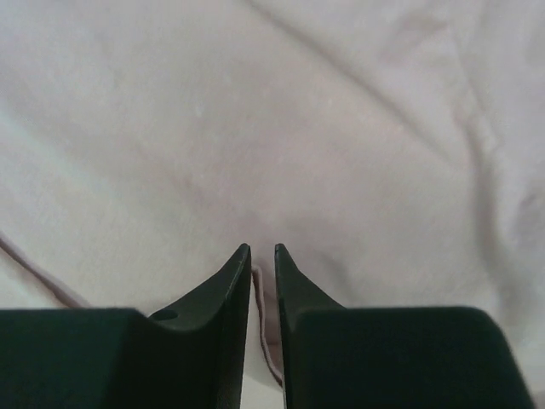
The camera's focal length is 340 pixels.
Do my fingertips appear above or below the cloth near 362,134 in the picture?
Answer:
Below
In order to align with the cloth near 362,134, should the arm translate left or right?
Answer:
Right
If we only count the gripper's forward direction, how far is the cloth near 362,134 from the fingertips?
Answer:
5.0 cm
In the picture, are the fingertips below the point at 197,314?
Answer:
No
